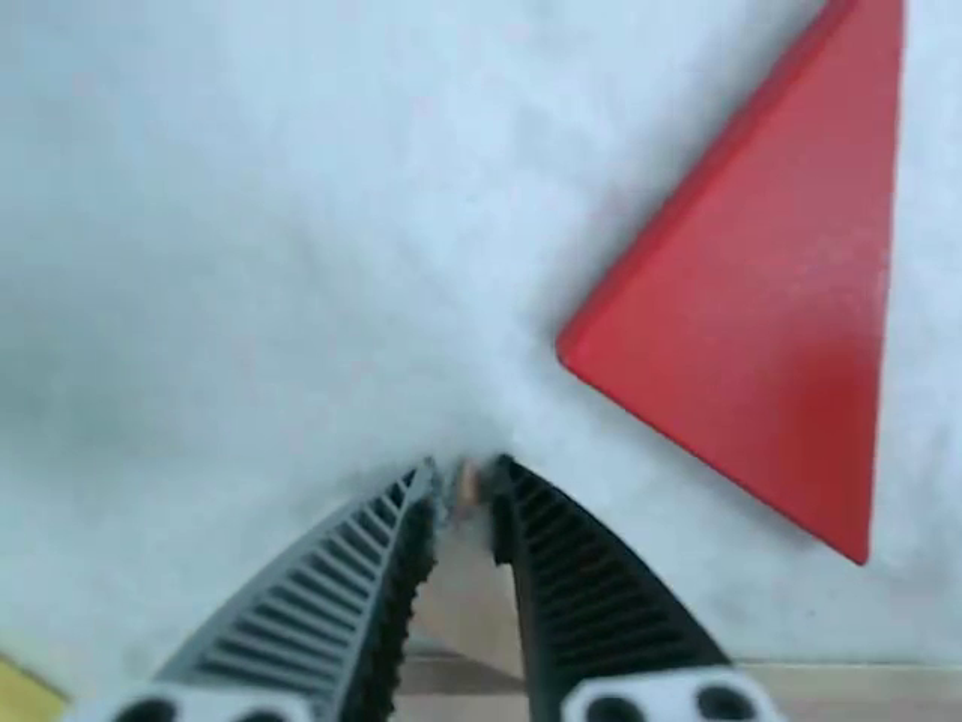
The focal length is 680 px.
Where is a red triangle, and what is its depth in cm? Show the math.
Position in the image: (768, 301)
Edges: (618, 263), (888, 283)
Size in the image = √((888 - 618)² + (283 - 263)²) = 271 px
Physical size ≈ 4.1 cm
Distance from the camera = focal length × physical size / size in the image = 680 × 4.1 / 271 = 10.3 cm
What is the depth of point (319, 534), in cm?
10.3
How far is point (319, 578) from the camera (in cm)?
9.5
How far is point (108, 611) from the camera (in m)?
0.136
